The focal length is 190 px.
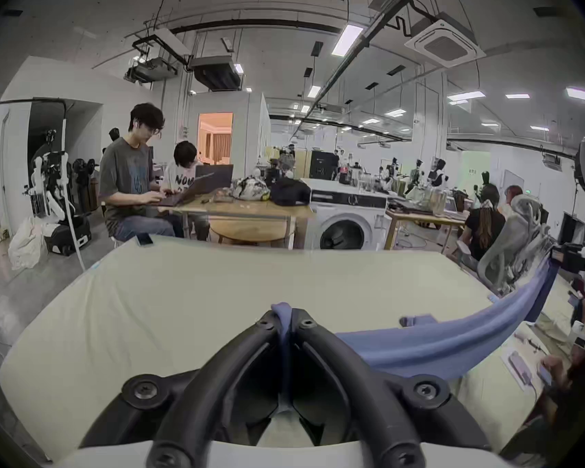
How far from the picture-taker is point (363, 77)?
19.773 feet

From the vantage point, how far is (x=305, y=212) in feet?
3.705

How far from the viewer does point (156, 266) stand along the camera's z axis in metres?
0.686

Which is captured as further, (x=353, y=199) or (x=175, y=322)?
(x=353, y=199)

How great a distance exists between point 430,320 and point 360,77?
29.898ft

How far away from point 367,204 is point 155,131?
5.006 ft

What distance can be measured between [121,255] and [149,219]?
0.428 meters

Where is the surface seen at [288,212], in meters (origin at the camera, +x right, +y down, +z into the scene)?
(-0.021, -0.120, 1.093)

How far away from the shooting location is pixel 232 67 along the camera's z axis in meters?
3.557

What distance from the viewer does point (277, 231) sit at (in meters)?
1.576

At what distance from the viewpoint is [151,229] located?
3.231ft

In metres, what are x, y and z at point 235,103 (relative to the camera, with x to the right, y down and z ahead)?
(-1.702, -3.948, 4.878)

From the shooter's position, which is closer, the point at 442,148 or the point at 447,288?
the point at 447,288

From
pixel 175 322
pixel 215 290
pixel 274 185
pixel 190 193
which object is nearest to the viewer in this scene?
pixel 175 322

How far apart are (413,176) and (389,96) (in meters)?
4.169

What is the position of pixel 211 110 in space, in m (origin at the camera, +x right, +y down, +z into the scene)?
(-2.459, -3.785, 4.835)

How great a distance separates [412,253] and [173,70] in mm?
6381

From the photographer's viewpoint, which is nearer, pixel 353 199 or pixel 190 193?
pixel 190 193

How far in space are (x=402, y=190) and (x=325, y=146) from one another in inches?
144.26

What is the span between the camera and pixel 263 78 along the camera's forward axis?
615.3 cm

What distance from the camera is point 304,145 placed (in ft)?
24.475

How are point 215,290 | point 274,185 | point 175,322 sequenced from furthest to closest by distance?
point 274,185
point 215,290
point 175,322

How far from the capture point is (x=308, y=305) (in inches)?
24.93
